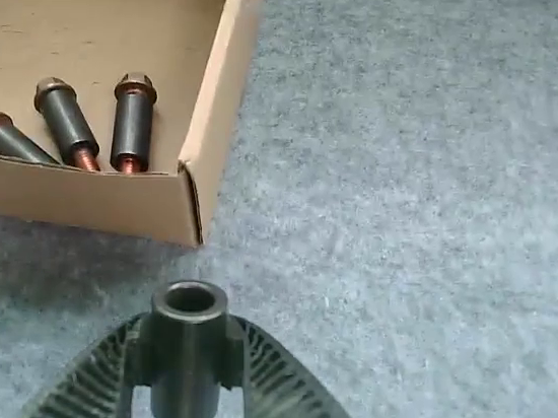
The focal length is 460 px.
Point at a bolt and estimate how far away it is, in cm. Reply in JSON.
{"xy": [56, 97], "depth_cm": 22.2}
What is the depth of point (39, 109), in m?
0.23
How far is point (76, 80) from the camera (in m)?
0.24
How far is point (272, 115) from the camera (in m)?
0.23
